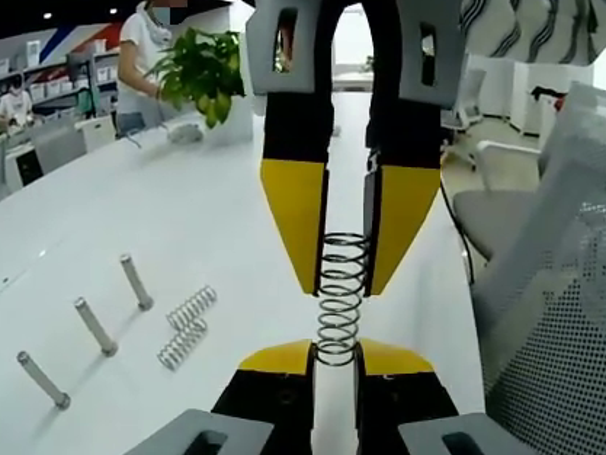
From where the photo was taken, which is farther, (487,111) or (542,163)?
(487,111)

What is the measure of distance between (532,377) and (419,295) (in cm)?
12.7

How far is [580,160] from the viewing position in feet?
0.509

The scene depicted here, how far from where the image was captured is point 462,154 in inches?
115.17

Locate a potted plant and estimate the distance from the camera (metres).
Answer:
(204, 70), 0.656 metres

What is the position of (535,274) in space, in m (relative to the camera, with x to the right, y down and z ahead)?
(0.185, 0.042, 0.195)

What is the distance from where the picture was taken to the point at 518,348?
0.614 ft

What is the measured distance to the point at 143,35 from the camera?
3.778 feet

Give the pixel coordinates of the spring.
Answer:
(340, 298)

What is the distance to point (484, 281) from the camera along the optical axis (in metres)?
0.247

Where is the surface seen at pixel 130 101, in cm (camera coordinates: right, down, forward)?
(-87.1, -58.9, 125.0)

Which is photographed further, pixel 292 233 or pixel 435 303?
pixel 435 303

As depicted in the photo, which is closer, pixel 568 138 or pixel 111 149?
pixel 568 138

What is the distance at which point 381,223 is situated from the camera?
0.314 feet

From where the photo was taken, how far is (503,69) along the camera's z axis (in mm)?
3812

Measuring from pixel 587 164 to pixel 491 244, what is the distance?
27.54 inches

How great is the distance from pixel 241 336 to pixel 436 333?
0.156 metres

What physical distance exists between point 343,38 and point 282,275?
556.4 cm

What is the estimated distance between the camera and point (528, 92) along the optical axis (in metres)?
3.196
